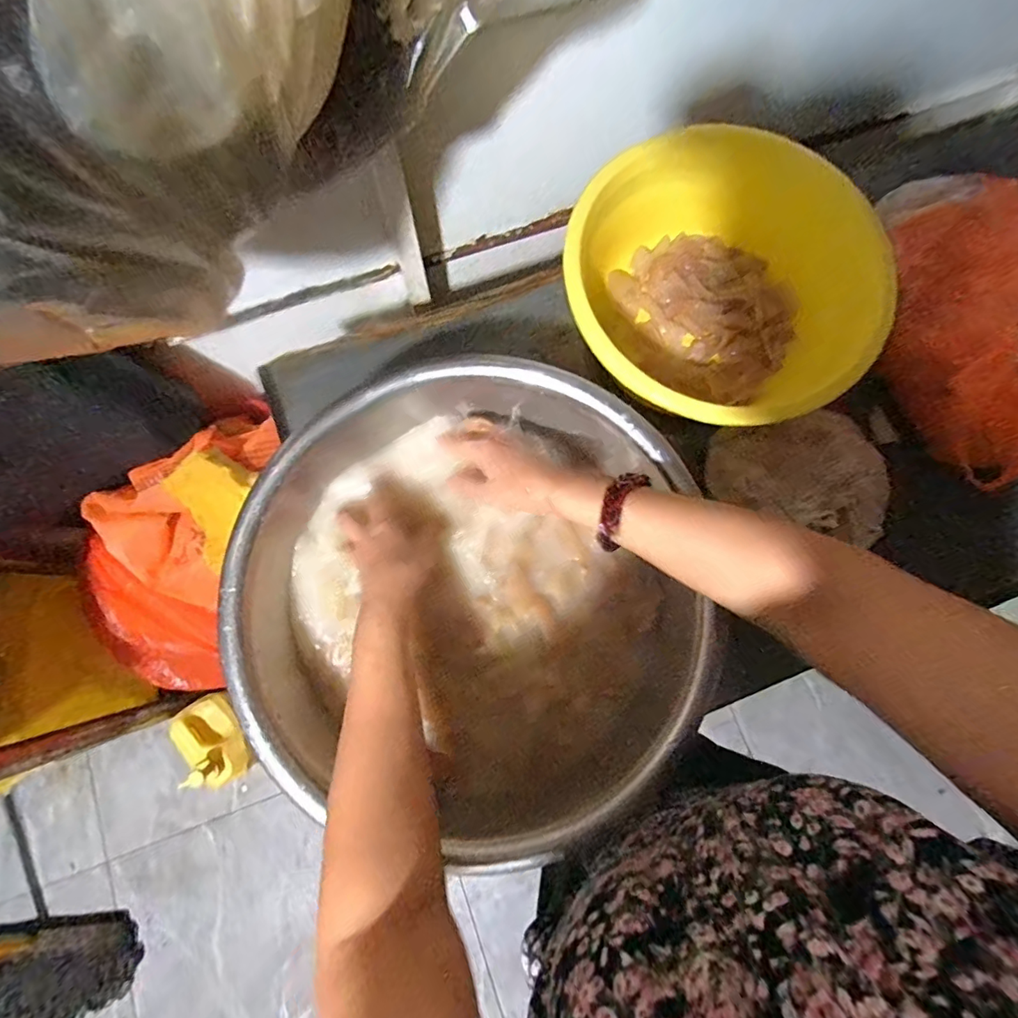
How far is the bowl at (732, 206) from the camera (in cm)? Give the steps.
Endpoints: (562, 270), (896, 270)
Physical span ≈ 38.3 cm
Span in pixels = 896 − 562 = 334 px
Focal length ≈ 490 px
Depth = focal length × physical span ÷ span in pixels = 490 × 38.3 ÷ 334 = 56.2 cm
